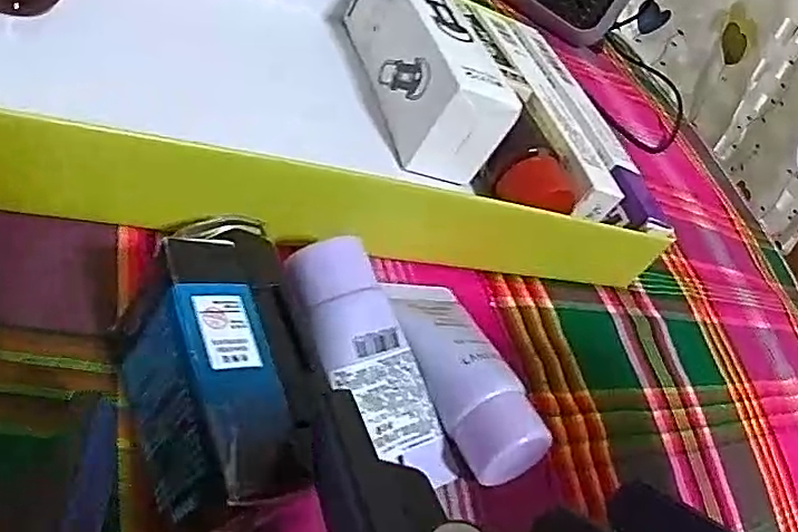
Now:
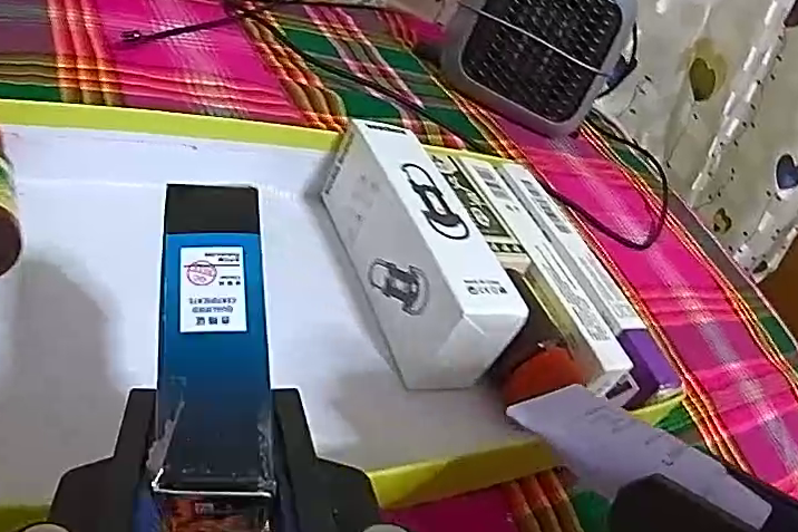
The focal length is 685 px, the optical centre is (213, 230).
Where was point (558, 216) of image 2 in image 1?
[566, 73]
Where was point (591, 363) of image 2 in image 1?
[582, 181]
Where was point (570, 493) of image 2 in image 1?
[555, 304]
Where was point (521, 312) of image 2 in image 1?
[515, 107]
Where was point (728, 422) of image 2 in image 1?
[719, 310]
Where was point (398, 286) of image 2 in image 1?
[403, 77]
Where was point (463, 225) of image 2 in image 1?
[468, 34]
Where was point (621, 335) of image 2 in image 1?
[614, 170]
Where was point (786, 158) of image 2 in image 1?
out of view
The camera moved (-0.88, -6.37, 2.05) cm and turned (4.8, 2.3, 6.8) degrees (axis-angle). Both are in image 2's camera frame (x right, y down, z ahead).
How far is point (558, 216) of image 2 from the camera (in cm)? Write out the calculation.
Match in image 1: (566, 73)
Lens distortion: too large to triangulate
Depth: about 28.6 cm
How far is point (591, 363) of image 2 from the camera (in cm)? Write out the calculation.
Match in image 1: (582, 181)
Lens distortion: too large to triangulate
Depth: about 22.2 cm
